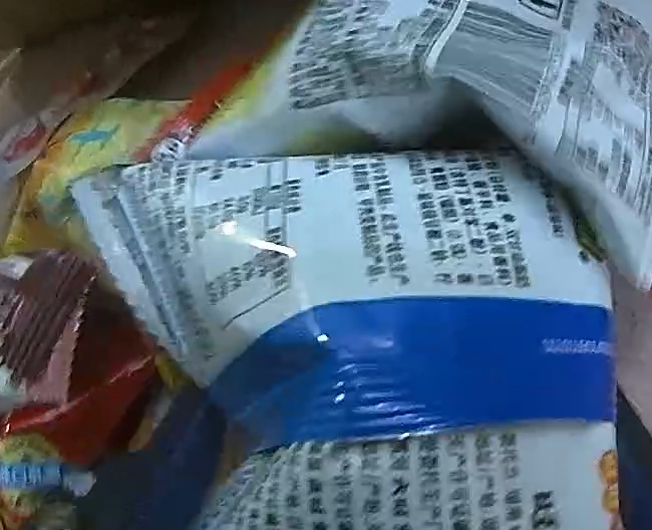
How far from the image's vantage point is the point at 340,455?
79mm

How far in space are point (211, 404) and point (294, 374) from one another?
0.070ft

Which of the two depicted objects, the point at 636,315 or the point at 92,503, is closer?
the point at 92,503

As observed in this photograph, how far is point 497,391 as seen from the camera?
79mm

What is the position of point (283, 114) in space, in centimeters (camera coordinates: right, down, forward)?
(-0.8, -2.6, 10.5)

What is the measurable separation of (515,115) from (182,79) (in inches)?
5.15

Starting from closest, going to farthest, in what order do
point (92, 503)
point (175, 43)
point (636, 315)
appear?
point (92, 503) → point (636, 315) → point (175, 43)

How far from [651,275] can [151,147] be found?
9.9cm

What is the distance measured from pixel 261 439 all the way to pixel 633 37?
0.091 m

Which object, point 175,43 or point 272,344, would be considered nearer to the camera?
point 272,344

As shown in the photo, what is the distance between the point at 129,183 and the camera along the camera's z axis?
103mm

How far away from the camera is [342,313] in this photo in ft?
0.277

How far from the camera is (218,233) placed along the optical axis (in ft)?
0.310

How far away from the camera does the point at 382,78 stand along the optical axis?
9.6 centimetres

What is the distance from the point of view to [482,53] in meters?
0.091

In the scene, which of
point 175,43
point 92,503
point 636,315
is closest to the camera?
point 92,503

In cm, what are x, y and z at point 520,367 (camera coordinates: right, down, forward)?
(2.6, 1.4, 8.0)

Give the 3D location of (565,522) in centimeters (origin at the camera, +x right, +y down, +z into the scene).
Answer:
(3.2, 3.6, 7.5)

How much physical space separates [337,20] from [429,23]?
1.7cm

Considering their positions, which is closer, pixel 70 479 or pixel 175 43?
pixel 70 479

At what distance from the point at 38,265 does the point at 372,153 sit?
0.078m

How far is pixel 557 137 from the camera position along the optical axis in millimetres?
87

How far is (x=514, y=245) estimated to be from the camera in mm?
86
